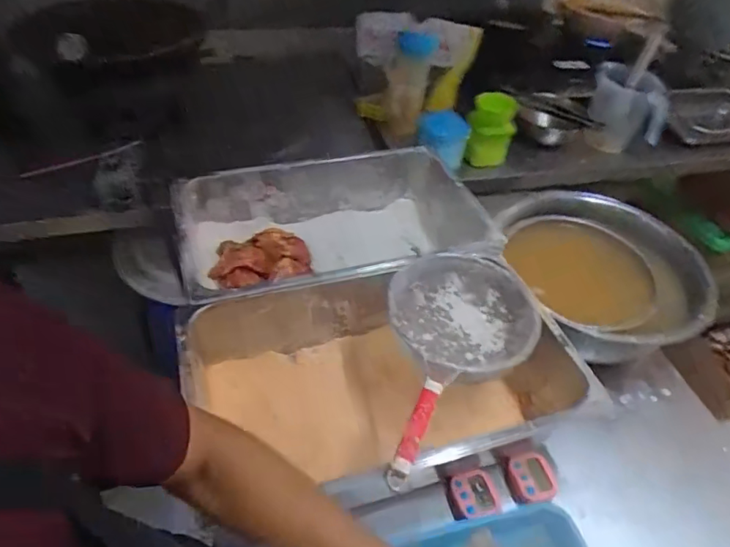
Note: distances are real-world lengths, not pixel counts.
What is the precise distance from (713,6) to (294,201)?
1315 millimetres

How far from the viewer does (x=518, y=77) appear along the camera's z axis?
5.247 feet

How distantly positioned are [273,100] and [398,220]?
58.8cm

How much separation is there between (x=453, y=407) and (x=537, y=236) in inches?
15.37

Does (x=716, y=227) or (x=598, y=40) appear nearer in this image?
(x=598, y=40)

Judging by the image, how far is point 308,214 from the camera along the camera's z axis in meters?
1.114

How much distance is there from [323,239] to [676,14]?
1.270 m

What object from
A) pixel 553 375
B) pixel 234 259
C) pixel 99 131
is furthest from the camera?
pixel 99 131

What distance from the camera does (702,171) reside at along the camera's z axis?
5.216 ft

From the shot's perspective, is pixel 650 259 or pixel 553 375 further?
pixel 650 259

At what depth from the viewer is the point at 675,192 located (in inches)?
66.86

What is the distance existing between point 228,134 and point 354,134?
0.368 metres

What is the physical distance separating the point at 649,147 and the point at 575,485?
0.953 metres

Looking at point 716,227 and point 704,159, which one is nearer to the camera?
point 704,159

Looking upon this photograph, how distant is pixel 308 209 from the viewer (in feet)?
3.640

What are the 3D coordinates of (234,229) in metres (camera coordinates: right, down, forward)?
(-0.262, -0.089, 1.040)

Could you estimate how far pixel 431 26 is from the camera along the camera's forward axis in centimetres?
120.3

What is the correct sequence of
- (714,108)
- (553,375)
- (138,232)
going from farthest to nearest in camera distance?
(714,108), (138,232), (553,375)

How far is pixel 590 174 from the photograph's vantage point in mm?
1380

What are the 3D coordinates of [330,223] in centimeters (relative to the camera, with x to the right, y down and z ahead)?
(-7.5, -10.9, 112.6)

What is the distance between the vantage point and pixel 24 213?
1.055 meters

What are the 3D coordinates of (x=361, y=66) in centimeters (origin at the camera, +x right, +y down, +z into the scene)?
(-1.0, -52.7, 131.9)

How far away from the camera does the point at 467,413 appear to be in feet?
2.731
